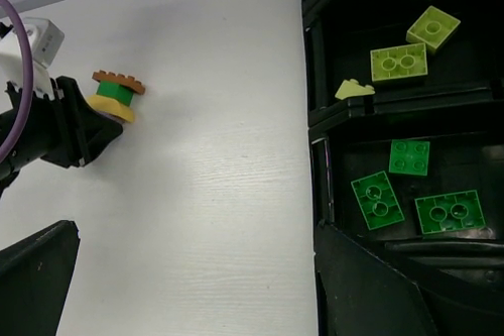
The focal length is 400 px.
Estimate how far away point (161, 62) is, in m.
0.51
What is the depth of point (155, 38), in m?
0.52
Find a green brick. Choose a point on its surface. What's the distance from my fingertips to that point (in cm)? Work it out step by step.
Where the fingertips would meet: pixel (194, 229), depth ≈ 14.9 cm
Green brick: pixel (373, 190), depth ≈ 36.3 cm
Ahead = object depth - fingertip depth = 36.3 - 14.9 = 21.4 cm
Right of the fingertips ≈ 16.5 cm
Down from the fingertips ≈ -0.6 cm
Straight-line distance = √(ahead² + right² + down²) = √(21.4² + 16.5² + (-0.6)²) = 27.0 cm
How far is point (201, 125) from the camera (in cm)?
47.0
